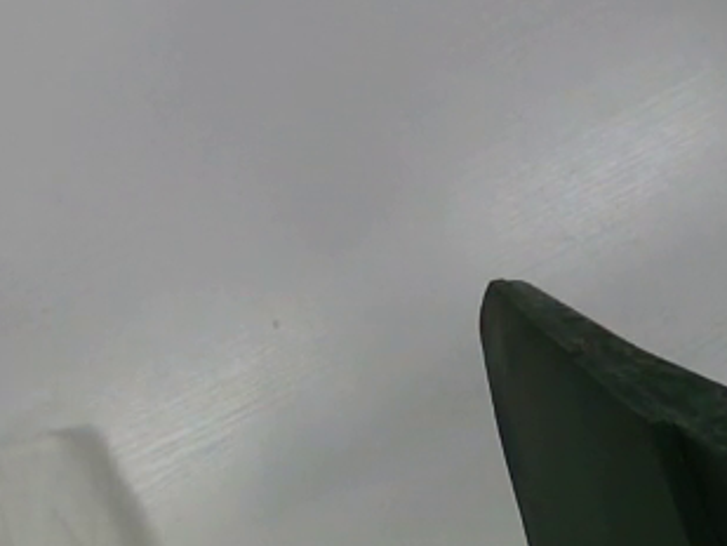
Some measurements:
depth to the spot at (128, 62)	450 millimeters
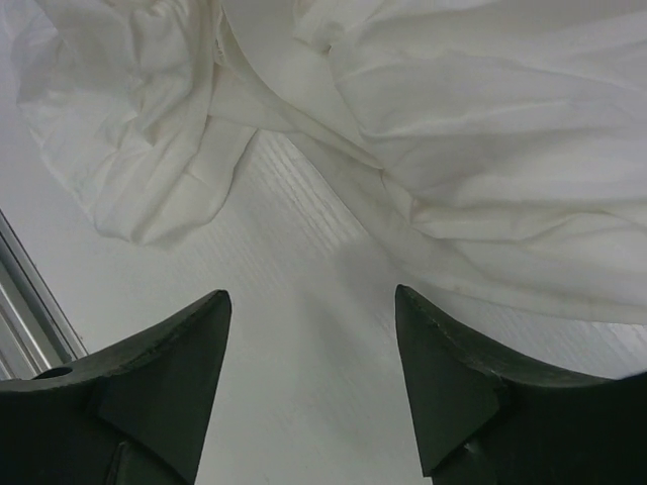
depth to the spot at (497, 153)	164 millimeters
